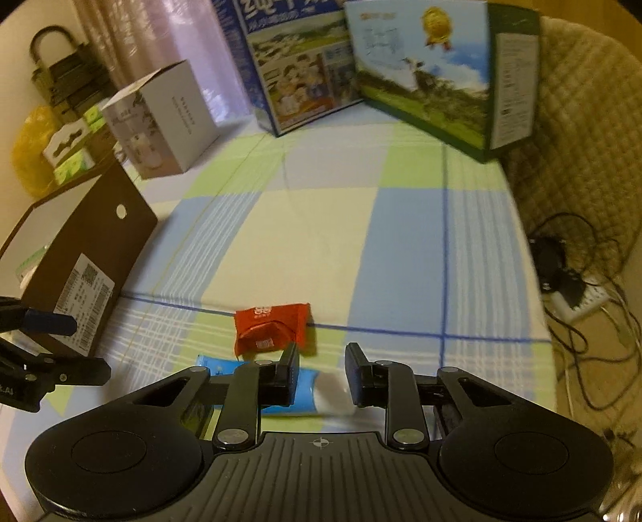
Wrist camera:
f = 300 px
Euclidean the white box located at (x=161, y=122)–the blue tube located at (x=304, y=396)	17.6 in
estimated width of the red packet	1.3 in
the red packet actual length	2.1 in
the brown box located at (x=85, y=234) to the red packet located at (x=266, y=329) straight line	9.5 in
